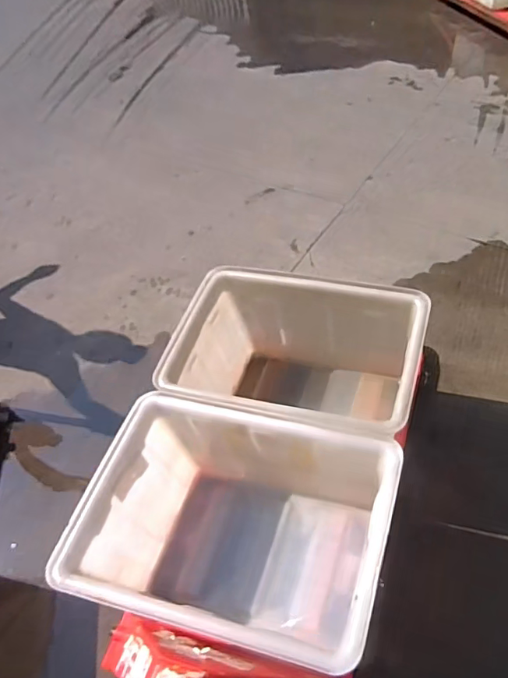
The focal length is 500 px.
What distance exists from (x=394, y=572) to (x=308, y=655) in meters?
0.541

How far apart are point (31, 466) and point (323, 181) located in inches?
76.34

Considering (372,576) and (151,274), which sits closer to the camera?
(372,576)

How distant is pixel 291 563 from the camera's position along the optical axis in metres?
1.413

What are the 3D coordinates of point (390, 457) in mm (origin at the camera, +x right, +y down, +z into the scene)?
(334, 287, 1143)

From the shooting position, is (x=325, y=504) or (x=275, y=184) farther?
(x=275, y=184)

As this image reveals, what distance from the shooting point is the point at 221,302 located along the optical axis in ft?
5.539

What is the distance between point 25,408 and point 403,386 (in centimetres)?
155.3

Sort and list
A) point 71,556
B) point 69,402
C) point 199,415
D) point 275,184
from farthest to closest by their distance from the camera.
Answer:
point 275,184
point 69,402
point 199,415
point 71,556

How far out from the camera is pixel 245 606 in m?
1.364

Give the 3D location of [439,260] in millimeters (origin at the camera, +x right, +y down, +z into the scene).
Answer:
(846, -351, 2177)

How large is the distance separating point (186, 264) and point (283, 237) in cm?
48.2

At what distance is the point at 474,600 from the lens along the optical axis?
1.331 metres

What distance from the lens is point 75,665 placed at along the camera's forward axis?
1.522m

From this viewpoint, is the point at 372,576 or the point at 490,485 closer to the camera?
the point at 372,576

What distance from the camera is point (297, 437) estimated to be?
50.90 inches

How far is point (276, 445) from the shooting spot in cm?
133.7

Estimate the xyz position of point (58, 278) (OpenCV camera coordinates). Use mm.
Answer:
(-868, -262, 2497)

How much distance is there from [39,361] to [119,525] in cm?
110.4

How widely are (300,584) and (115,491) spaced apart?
22.76 inches

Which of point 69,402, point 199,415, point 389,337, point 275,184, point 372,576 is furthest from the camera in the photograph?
point 275,184

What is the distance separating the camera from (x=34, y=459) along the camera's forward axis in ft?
7.106

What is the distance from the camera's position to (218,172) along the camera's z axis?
2.859 metres
